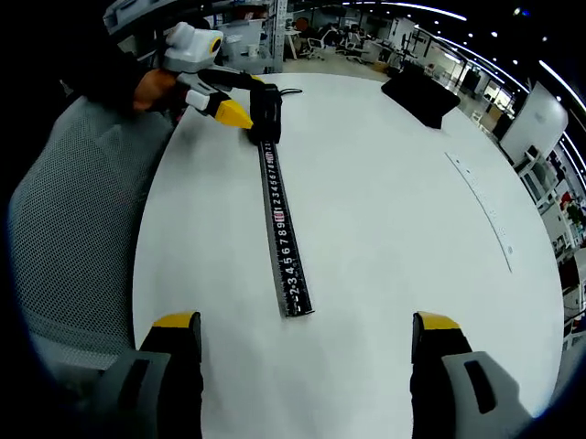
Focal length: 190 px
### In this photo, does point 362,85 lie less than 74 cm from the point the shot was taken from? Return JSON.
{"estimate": true}

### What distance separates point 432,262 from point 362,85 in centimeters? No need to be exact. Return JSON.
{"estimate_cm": 57}

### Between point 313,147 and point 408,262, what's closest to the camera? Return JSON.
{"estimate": "point 408,262"}

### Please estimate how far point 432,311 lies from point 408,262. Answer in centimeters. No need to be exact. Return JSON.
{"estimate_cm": 7}

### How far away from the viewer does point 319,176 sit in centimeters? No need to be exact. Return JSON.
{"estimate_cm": 25}

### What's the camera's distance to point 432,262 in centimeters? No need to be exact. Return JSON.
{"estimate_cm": 20}

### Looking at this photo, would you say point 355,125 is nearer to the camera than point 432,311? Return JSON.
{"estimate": false}

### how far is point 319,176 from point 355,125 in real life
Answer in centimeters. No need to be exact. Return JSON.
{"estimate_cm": 17}

